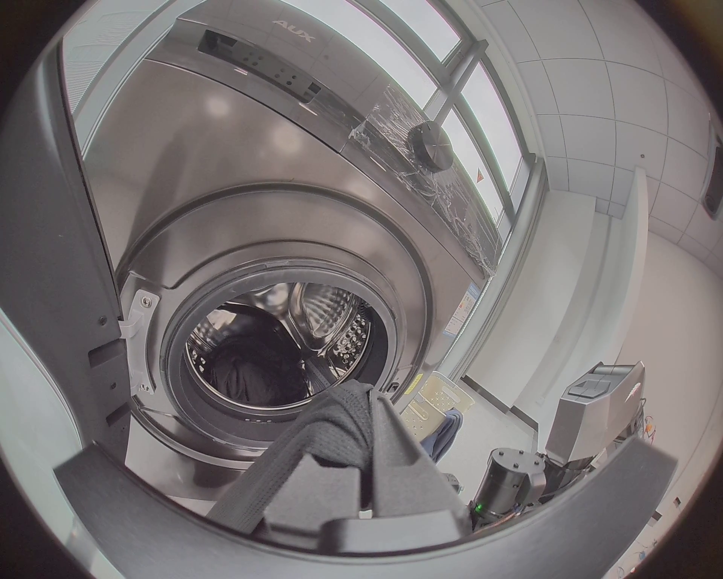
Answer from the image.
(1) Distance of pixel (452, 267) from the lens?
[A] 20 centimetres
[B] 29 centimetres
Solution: B
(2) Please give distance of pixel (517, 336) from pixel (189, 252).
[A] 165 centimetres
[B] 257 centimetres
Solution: B
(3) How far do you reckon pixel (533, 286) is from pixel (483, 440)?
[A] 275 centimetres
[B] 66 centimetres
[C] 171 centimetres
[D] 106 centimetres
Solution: C
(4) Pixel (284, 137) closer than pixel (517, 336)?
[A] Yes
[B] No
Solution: A
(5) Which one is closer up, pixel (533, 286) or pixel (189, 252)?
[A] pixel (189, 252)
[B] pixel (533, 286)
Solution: A
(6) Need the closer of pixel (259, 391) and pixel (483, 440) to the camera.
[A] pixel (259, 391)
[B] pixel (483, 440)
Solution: A
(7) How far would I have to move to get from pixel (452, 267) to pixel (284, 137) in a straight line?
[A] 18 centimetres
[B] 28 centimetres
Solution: B
